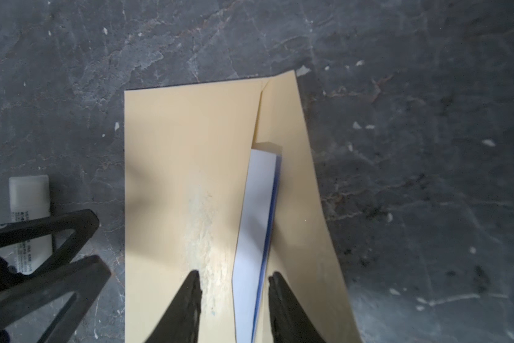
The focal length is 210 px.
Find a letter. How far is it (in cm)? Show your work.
Location: (256, 217)
Endpoints: (236, 246), (268, 251)
Span in pixels = √((268 − 236)² + (251 − 246)²) = 32 px
Real span ≈ 1.9 cm
Depth = focal length × real span ÷ span in pixels = 210 × 1.9 ÷ 32 = 12.5 cm
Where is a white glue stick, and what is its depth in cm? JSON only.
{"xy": [29, 208], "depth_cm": 17.7}
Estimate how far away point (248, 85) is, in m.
0.119
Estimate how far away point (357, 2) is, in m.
0.098
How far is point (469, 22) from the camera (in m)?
0.084
